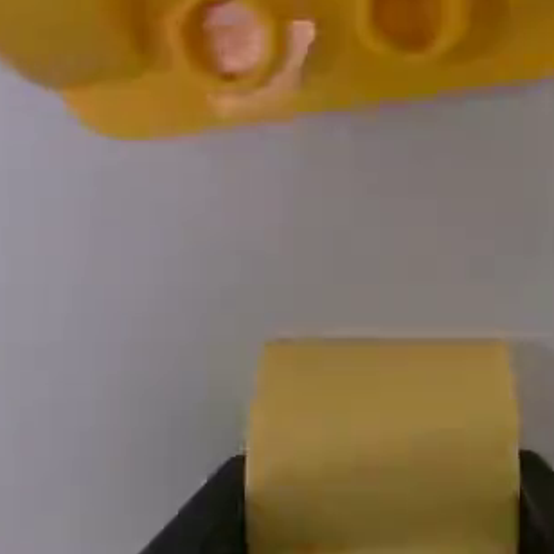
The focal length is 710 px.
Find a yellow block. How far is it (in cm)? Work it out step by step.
Position in the image: (384, 409)
Edges: (245, 498), (518, 498)
Span in pixels = 518 − 245 = 273 px
True span ≈ 3.1 cm
Distance = focal length × true span / span in pixels = 710 × 3.1 / 273 = 8.1 cm
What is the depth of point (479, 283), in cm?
9.1
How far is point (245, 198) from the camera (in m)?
0.09
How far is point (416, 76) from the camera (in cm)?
6.3
